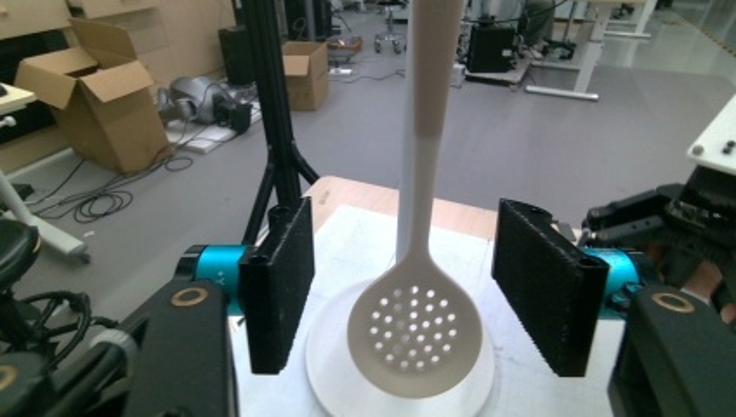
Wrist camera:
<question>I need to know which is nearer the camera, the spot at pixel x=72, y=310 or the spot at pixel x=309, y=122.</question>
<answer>spot at pixel x=72, y=310</answer>
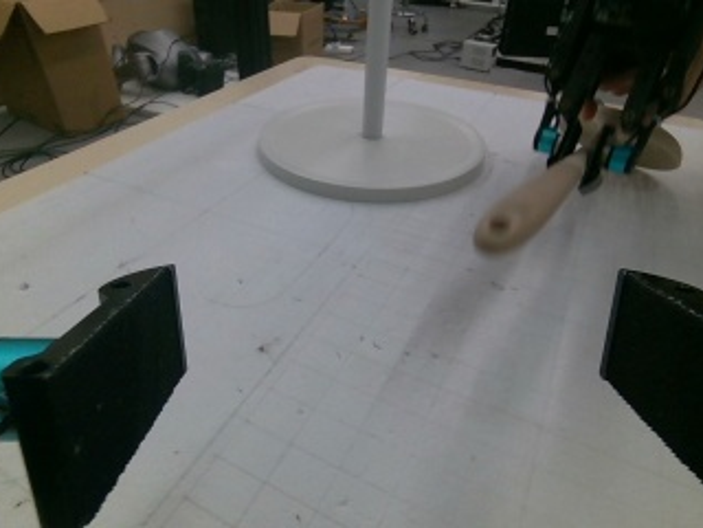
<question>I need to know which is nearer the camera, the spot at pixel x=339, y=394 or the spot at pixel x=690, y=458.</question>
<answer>spot at pixel x=690, y=458</answer>
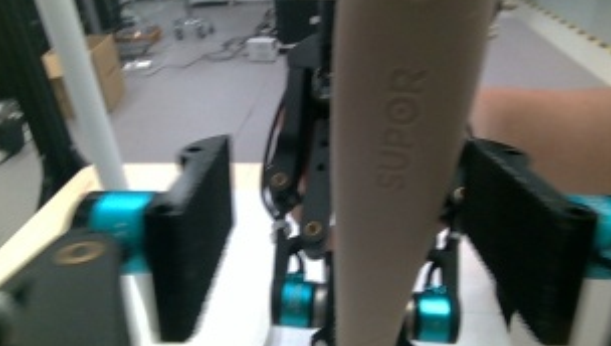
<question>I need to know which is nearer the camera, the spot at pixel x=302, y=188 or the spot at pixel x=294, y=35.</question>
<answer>spot at pixel x=302, y=188</answer>
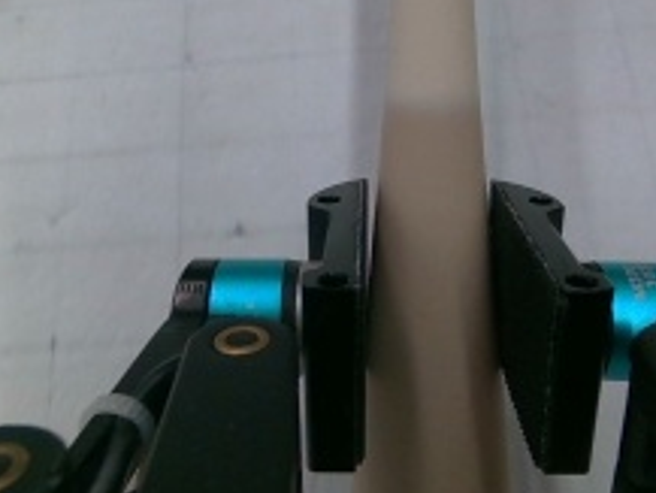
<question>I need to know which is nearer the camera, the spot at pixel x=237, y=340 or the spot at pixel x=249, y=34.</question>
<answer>spot at pixel x=237, y=340</answer>
